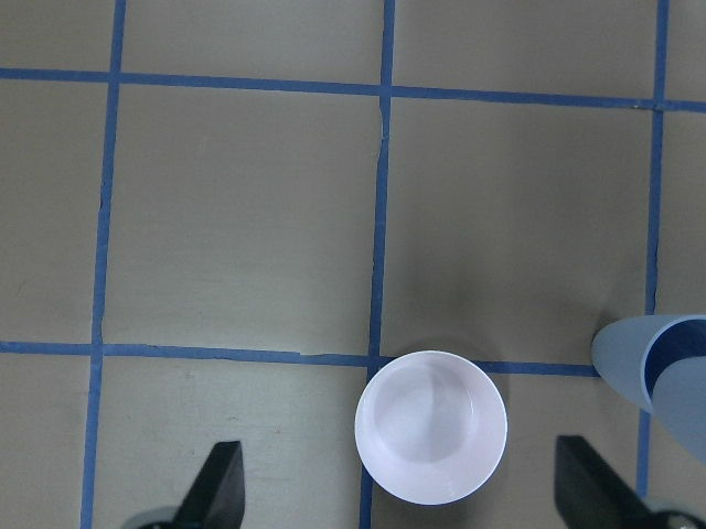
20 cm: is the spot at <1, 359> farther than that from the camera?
yep
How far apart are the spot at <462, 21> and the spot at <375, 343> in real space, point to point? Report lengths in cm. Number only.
29.4
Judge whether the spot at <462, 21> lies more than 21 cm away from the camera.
yep
